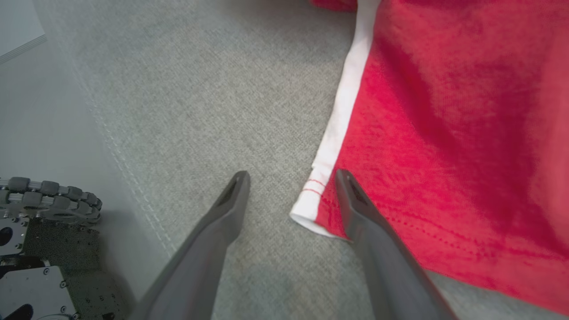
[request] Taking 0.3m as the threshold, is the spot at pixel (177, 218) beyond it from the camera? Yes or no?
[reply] no
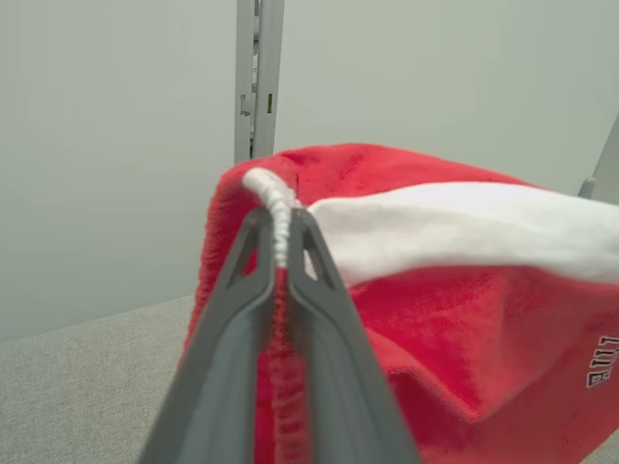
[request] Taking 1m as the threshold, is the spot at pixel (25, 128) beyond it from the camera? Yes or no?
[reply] no
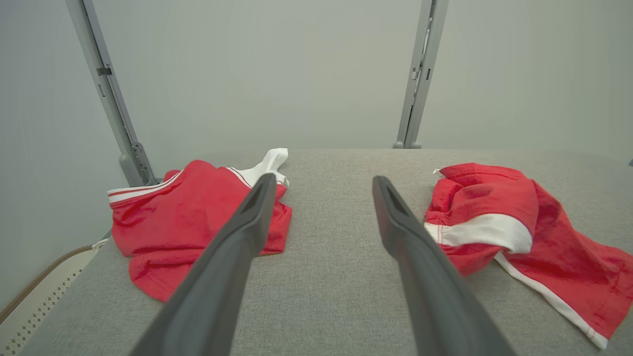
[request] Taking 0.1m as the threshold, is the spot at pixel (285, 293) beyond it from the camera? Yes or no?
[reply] yes
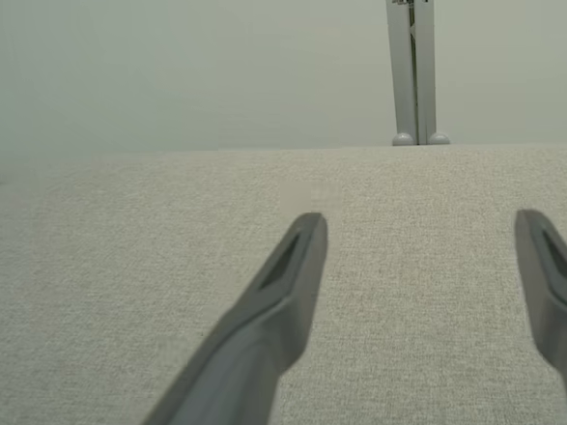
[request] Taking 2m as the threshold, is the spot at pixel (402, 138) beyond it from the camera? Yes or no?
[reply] no
